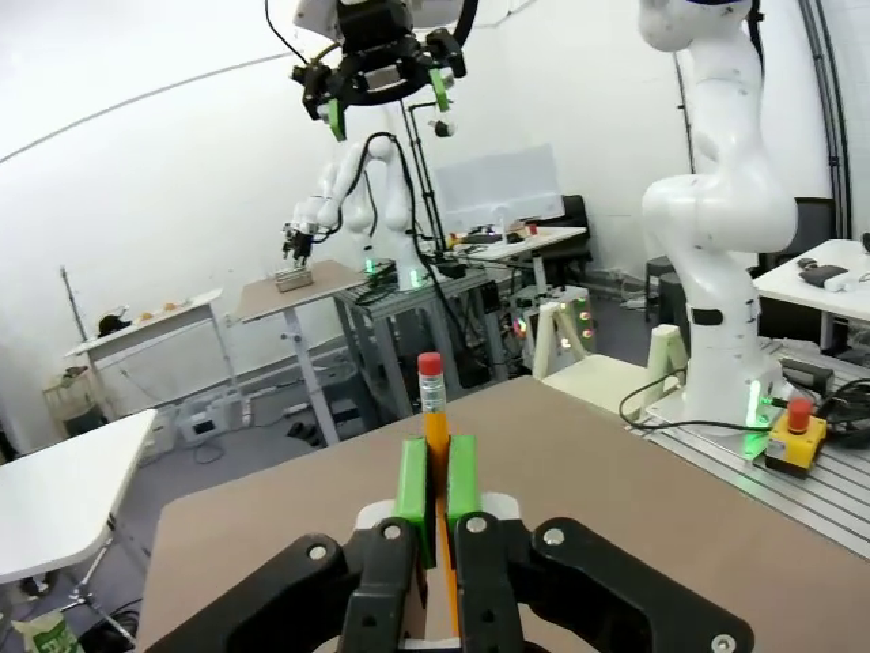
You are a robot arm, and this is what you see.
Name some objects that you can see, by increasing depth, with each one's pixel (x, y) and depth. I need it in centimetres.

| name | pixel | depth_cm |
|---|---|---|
| white table | [59, 501] | 66.9 |
| white table | [783, 283] | 97.6 |
| black office chair | [816, 216] | 173.6 |
| white table | [260, 299] | 234.0 |
| white board | [511, 187] | 239.7 |
| white table | [545, 237] | 241.1 |
| white table | [200, 309] | 297.1 |
| black office chair | [566, 261] | 346.5 |

